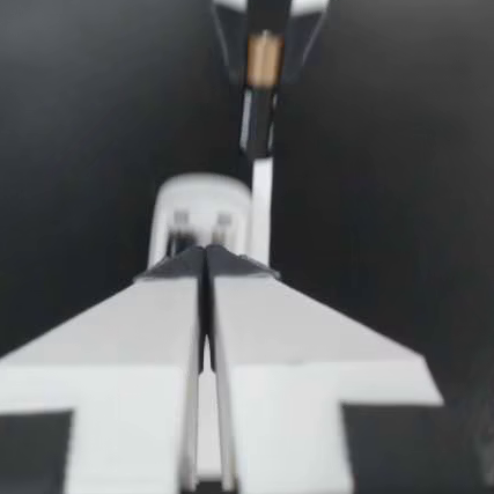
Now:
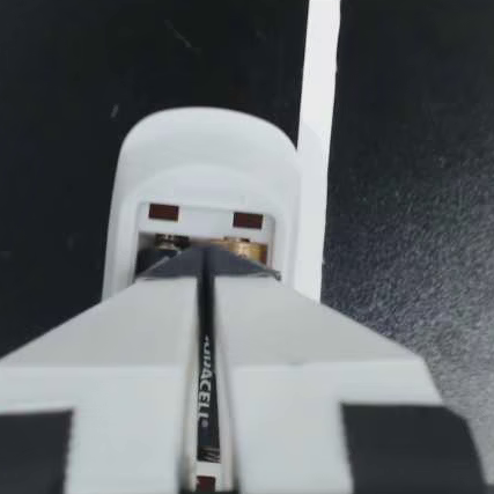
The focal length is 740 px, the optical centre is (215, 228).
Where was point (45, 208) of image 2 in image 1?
[114, 228]
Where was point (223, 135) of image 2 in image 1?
[213, 182]
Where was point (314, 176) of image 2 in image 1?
[264, 208]
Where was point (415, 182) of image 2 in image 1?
[322, 211]
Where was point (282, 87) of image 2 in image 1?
[245, 167]
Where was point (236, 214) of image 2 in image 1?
[220, 213]
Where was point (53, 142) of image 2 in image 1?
[119, 196]
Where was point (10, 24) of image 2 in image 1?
[97, 141]
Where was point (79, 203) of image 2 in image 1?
[133, 225]
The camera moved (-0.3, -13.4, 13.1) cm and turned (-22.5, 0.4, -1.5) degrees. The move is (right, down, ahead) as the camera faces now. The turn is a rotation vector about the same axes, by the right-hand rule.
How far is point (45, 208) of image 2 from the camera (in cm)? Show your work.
Same point in image 1: (114, 228)
Lens distortion: small
Corrected for the turn = (114, 228) rotated by (22.5, -0.4, 1.5) degrees = (104, -82)
Shift in y = -82 - 208 = -290 px
Pixels from centre = -82 - 228 = -310 px
Depth = (focal length * move down - pixels from centre * move ahead) / shift = (740 * (-13.4) - (-310) * 13.1) / (-290) = (-9916 - (-4061)) / (-290) = -5855 / (-290) = 20.2 cm
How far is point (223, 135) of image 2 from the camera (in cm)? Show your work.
Same point in image 1: (213, 182)
Lens distortion: small
Corrected for the turn = (213, 182) rotated by (22.5, -0.4, 1.5) degrees = (213, -134)
Shift in y = -134 - 135 = -269 px
Pixels from centre = -134 - 228 = -362 px
Depth = (focal length * move down - pixels from centre * move ahead) / shift = (740 * (-13.4) - (-362) * 13.1) / (-269) = (-9916 - (-4742.2)) / (-269) = -5173.8 / (-269) = 19.2 cm
